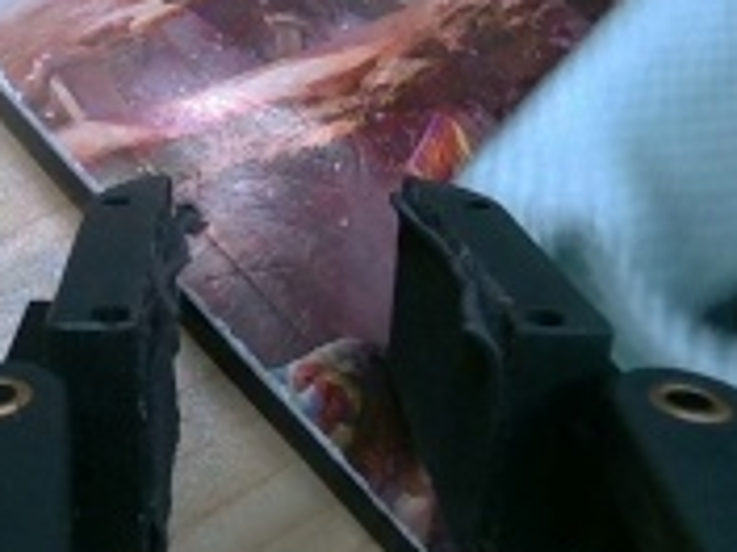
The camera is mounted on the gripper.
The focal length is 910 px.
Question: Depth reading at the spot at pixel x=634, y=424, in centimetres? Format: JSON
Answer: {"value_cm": 7.1}

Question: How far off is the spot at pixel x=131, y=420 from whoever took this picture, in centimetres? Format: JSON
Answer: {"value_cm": 7.1}

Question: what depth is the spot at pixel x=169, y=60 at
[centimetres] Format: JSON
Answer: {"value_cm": 11.7}

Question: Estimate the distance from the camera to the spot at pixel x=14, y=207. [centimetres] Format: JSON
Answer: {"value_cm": 11.1}

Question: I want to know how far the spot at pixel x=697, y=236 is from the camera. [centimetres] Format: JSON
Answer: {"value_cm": 12.3}

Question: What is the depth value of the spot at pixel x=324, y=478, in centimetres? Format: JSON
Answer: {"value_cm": 10.0}

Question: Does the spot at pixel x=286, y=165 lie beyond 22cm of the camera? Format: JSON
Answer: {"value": false}

